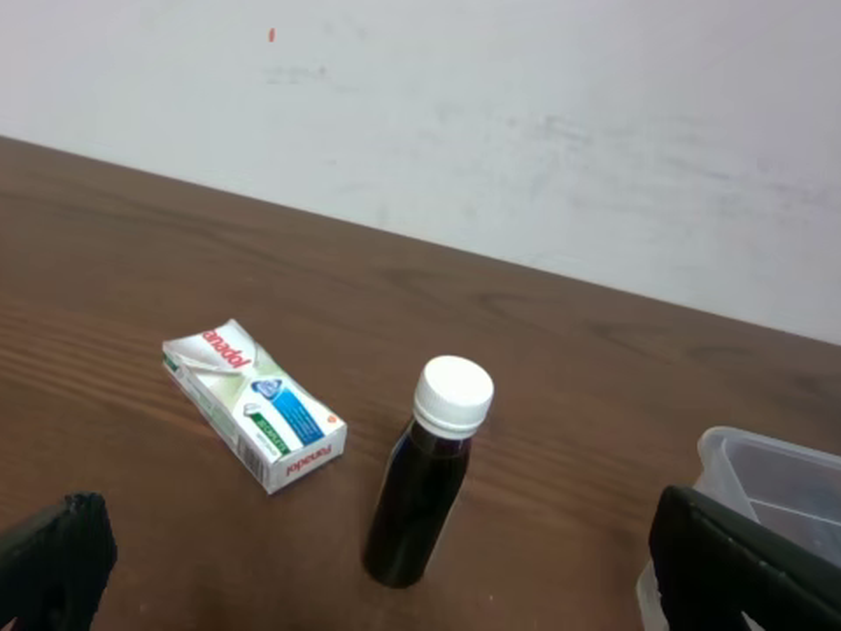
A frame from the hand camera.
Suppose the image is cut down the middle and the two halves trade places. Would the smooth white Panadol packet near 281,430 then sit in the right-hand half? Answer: yes
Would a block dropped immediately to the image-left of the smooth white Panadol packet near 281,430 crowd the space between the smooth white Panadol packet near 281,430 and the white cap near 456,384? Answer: no
